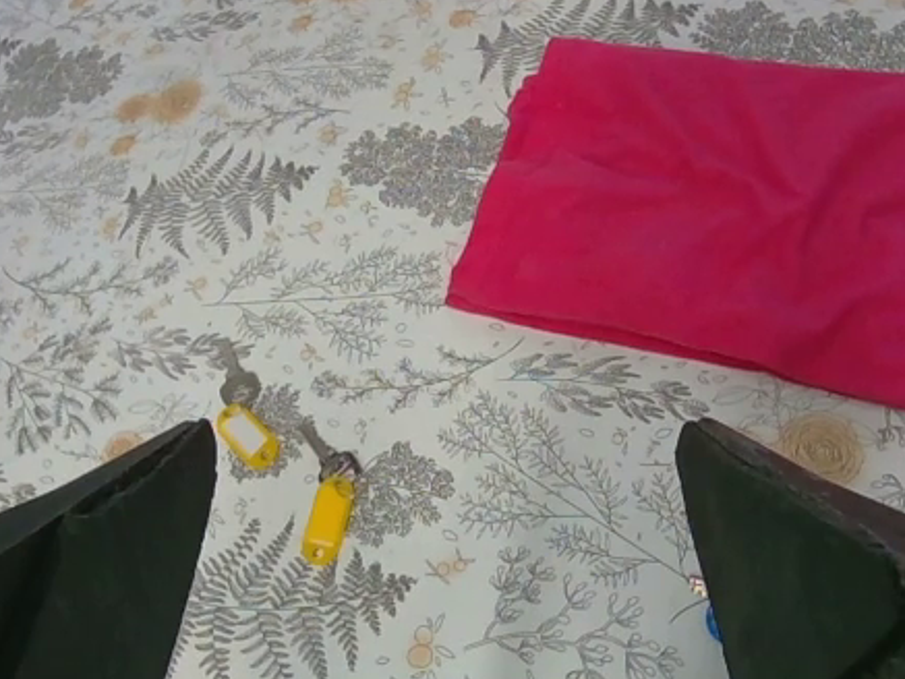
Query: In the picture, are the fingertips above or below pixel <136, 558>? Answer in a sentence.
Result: The fingertips appear above pixel <136, 558> in the picture.
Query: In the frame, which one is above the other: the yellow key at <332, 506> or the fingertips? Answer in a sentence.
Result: The fingertips appear above the yellow key at <332, 506> in the frame.
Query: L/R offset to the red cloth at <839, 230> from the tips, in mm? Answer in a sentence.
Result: Seen from the wrist camera, the red cloth is offset from the fingertips by 203mm right.
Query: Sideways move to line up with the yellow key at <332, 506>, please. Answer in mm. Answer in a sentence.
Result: I need to move sideways to line up with the yellow key at <332, 506>, and the move is 66mm left.
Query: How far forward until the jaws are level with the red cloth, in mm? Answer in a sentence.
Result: The approach-axis offset between the TCP and the red cloth is 232mm.
